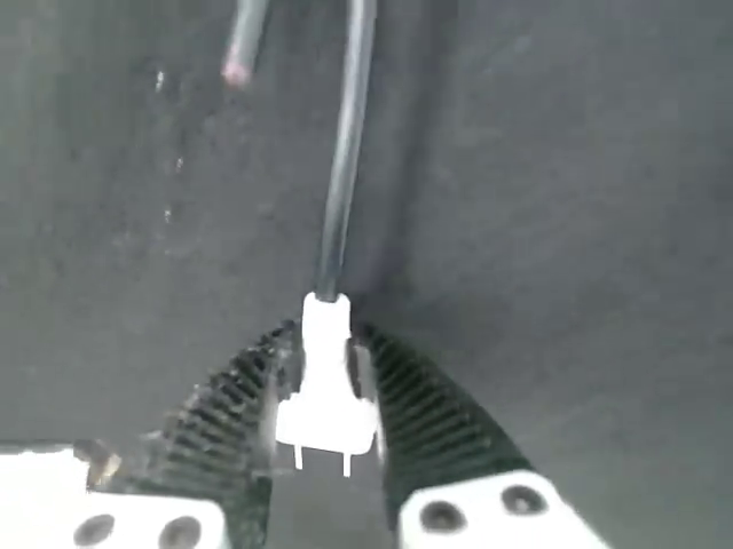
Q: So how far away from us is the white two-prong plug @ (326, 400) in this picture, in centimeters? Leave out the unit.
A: 12.5
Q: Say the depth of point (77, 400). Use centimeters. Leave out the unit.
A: 16.7
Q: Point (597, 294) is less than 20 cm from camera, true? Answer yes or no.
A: yes
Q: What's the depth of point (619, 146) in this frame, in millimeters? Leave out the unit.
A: 112
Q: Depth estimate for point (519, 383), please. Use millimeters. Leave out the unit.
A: 149
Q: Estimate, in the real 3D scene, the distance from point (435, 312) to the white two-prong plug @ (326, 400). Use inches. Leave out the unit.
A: 1.4
